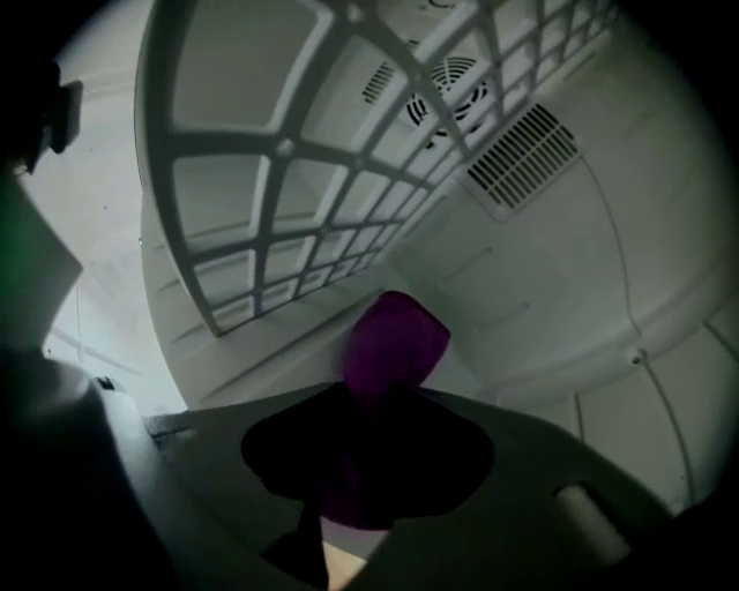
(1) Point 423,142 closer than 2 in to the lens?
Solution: no
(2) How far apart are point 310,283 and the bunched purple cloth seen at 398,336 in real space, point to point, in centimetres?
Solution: 8.5 cm
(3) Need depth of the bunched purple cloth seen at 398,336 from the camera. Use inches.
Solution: 4.1 in
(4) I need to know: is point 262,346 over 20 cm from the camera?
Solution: no
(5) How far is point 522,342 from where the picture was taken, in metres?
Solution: 0.133 m
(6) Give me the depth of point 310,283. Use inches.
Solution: 5.6 in
